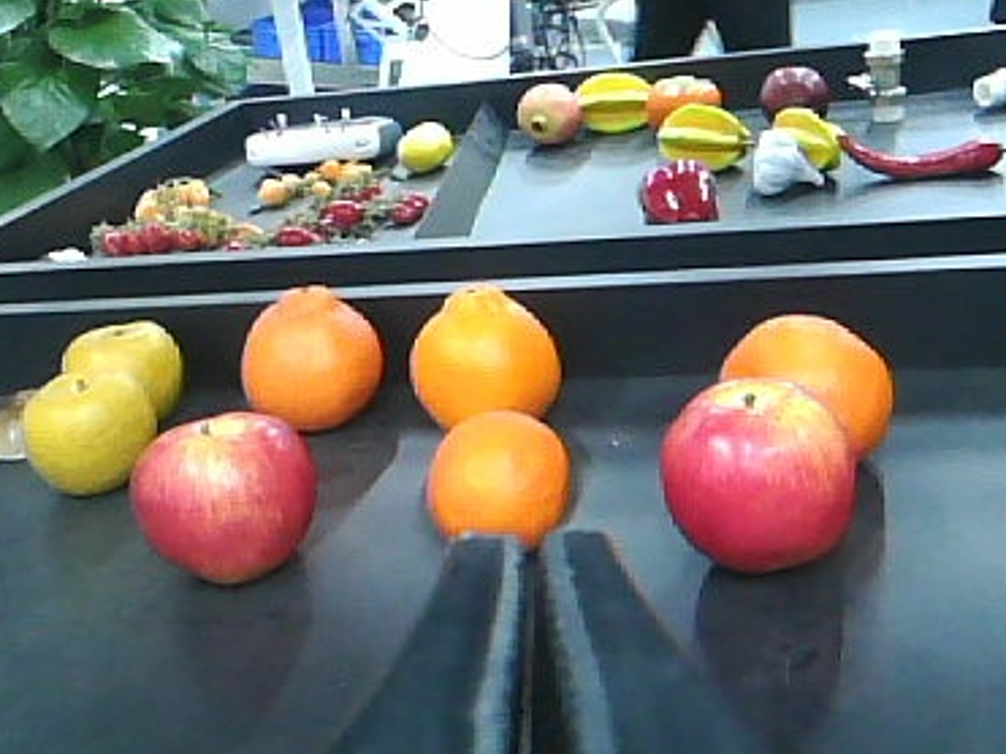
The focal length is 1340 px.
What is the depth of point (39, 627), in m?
0.711
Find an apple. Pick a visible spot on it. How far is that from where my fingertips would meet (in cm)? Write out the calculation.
Where the fingertips would meet: at (523, 632), depth ≈ 12.0 cm
Apple: at (220, 489), depth ≈ 69.5 cm
Forward = object depth - fingertip depth = 69.5 - 12.0 = 57.5 cm
Right of the fingertips ≈ -15.6 cm
Down from the fingertips ≈ 6.9 cm
Total distance = sqrt(forward^2 + right^2 + down^2) = sqrt(57.5^2 + (-15.6)^2 + 6.9^2) = 60.0 cm
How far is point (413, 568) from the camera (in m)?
0.721
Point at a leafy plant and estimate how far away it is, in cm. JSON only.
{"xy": [58, 42], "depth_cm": 237.5}
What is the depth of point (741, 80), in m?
1.625
